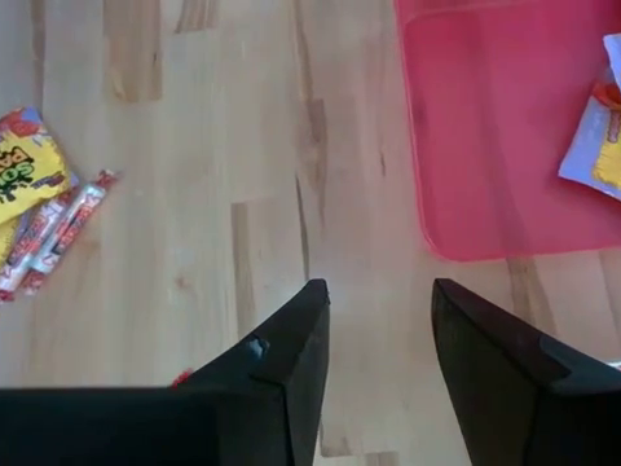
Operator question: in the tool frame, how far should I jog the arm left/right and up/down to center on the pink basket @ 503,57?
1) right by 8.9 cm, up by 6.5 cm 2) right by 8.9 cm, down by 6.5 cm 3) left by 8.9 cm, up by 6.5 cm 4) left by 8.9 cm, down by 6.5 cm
1) right by 8.9 cm, up by 6.5 cm
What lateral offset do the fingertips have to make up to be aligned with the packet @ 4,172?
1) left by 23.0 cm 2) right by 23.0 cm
1) left by 23.0 cm
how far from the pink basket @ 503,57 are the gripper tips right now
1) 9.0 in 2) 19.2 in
1) 9.0 in
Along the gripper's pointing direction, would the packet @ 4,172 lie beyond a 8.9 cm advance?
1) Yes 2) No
1) Yes
